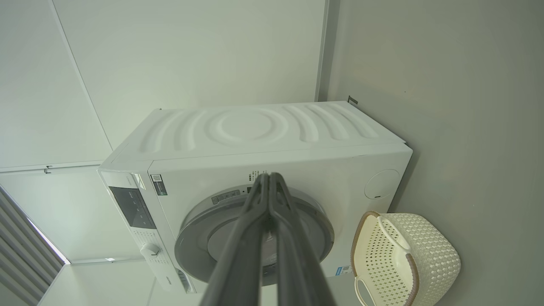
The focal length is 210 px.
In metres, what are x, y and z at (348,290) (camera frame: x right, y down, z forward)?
(0.391, 0.695, 1.067)

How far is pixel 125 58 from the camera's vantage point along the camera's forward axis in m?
0.896

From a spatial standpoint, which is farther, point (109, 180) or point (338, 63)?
point (338, 63)

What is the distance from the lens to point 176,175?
494mm

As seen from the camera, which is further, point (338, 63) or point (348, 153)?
point (338, 63)

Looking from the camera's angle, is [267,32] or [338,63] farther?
[338,63]

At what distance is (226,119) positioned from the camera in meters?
0.671

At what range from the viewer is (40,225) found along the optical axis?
46.63 inches

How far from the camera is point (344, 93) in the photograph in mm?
1008

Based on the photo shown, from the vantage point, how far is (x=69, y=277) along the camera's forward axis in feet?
4.044

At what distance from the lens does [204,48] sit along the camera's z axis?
927mm

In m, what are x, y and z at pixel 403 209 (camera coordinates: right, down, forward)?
(0.398, 0.169, 0.636)

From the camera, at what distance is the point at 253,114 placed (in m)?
0.708

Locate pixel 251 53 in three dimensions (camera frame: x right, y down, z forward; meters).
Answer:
(-0.093, -0.457, 0.964)

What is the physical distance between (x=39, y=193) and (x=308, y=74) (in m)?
1.569

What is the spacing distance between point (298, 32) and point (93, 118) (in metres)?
1.032

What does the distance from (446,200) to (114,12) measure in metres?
1.275

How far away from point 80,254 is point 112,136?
0.902 meters

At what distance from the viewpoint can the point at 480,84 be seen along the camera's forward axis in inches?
15.63

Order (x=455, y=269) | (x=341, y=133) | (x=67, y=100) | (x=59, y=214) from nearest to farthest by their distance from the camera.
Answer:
1. (x=455, y=269)
2. (x=341, y=133)
3. (x=67, y=100)
4. (x=59, y=214)

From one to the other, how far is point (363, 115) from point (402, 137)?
15.5 centimetres

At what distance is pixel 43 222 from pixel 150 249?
3.747ft

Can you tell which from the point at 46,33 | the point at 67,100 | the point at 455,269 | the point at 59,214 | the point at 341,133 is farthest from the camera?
the point at 59,214
